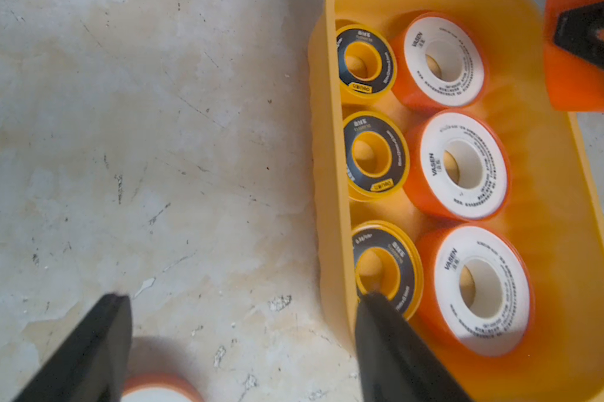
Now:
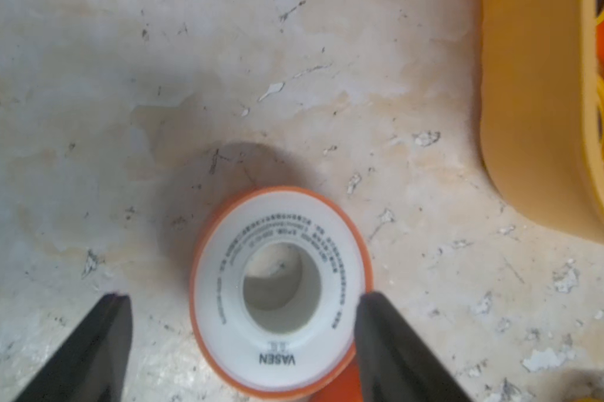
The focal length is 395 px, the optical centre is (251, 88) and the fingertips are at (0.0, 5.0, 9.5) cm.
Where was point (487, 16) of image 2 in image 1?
[316, 191]
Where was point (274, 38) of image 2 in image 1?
[145, 240]
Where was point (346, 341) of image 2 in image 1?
out of view
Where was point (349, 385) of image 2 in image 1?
out of view
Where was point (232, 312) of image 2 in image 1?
out of view
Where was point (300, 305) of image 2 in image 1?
out of view
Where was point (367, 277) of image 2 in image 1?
out of view
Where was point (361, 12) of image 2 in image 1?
[218, 203]
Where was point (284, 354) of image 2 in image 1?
out of view
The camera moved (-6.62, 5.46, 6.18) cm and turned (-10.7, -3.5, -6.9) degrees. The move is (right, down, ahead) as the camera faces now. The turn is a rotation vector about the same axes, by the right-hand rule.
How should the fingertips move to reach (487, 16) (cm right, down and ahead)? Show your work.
Same point in image 1: (316, 191)
Lens distortion: small
Without the rotation = (316, 191) rotated by (10.7, 3.5, 6.9) degrees = (330, 124)
Parallax in x = 330 − 487 = -157 px
Pixels from centre = 330 − 251 = 79 px
Depth = (focal length × move right − pixels from centre × move ahead) ÷ parallax = (395 × (-6.62) − 79 × 6.18) ÷ (-157) = (-2614.9 − 488.22) ÷ (-157) = -3103.12 ÷ (-157) = 19.8 cm
Right of the camera ≈ 11.9 cm
Down from the camera ≈ -3.4 cm
Offset = (right, down, depth) − fingertips = (11.9, -3.4, 19.8) − (0.0, 5.0, 9.5) = (11.9, -8.4, 10.3) cm
If I closed now, would that point be between the fingertips? no
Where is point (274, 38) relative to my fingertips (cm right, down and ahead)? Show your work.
Same point in image 1: (145, 240)
Lens distortion: small
Without the rotation = (145, 240) rotated by (10.7, 3.5, 6.9) degrees = (163, 147)
Parallax in x = 163 − 274 = -111 px
Pixels from centre = 163 − 251 = -88 px
Depth = (focal length × move right − pixels from centre × move ahead) ÷ parallax = (395 × (-6.62) − (-88) × 6.18) ÷ (-111) = (-2614.9 − (-543.84)) ÷ (-111) = -2071.06 ÷ (-111) = 18.7 cm
Right of the camera ≈ 1.1 cm
Down from the camera ≈ -2.2 cm
Offset = (right, down, depth) − fingertips = (1.1, -2.2, 18.7) − (0.0, 5.0, 9.5) = (1.1, -7.2, 9.2) cm
If I closed now, would that point be between the fingertips? no
